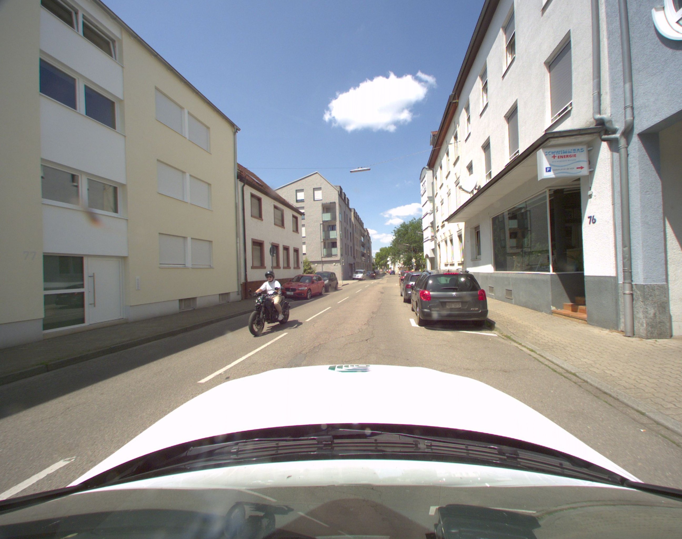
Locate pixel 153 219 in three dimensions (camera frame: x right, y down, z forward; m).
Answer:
(-7.02, -1.74, 9.30)

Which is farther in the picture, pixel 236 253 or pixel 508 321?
pixel 236 253

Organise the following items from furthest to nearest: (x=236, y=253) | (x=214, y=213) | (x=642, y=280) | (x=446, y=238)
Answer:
(x=446, y=238), (x=236, y=253), (x=214, y=213), (x=642, y=280)

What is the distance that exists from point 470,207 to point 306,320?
8741 millimetres

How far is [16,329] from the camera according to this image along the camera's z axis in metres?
5.89

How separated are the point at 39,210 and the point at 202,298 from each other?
6072 mm

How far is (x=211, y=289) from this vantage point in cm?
1217

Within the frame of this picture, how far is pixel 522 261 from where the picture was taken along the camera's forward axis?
9.15m

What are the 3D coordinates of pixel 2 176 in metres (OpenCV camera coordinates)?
(-7.69, -2.02, 5.72)

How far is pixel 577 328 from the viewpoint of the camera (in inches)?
213

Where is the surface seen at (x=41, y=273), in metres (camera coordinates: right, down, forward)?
(-7.50, 0.13, 6.29)

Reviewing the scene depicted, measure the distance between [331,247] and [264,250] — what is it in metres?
24.4

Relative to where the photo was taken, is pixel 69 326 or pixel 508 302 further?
pixel 508 302

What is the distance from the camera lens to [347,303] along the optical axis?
11.3 meters

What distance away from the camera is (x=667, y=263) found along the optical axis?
4730 millimetres

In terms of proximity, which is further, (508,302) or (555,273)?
(508,302)

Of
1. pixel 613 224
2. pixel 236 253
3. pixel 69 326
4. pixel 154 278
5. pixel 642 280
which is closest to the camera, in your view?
pixel 642 280

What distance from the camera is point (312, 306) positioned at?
10.8 m

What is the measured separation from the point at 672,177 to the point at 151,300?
14.1m

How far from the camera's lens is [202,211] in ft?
38.5

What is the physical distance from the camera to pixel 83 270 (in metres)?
7.37

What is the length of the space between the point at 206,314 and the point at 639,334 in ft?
36.5

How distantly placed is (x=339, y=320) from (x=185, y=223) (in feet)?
26.6
